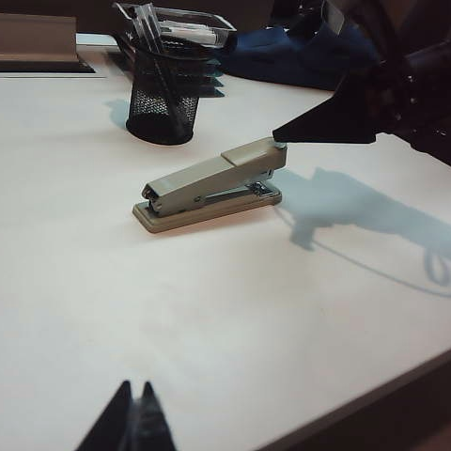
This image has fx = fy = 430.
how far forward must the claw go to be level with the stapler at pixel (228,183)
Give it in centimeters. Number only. 28.8
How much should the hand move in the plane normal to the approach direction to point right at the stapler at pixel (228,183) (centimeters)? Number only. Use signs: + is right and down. (5.3, 7.2)
